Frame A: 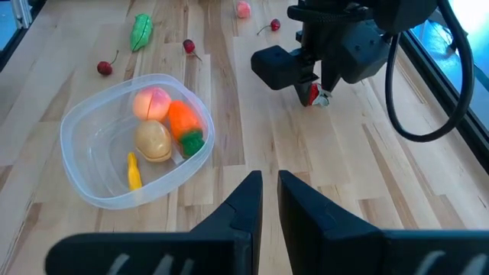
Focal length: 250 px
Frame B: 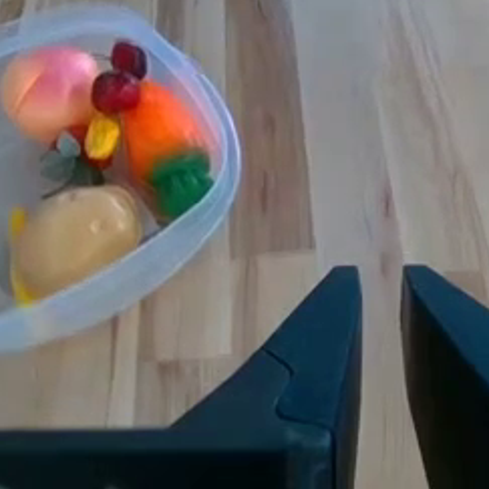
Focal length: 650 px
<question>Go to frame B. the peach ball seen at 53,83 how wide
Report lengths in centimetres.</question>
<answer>4.5 centimetres.</answer>
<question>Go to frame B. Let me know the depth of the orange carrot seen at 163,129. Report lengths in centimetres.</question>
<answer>32.7 centimetres.</answer>
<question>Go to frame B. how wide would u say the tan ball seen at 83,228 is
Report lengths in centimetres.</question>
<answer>5.8 centimetres.</answer>
